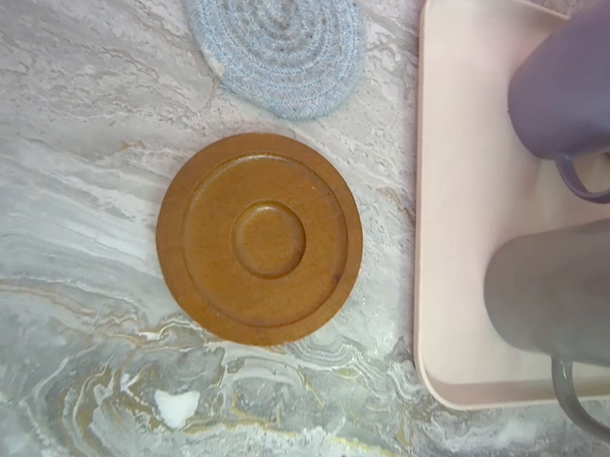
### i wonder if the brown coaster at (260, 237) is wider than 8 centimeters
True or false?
true

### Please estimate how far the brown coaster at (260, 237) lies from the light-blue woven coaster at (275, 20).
11.9 centimeters

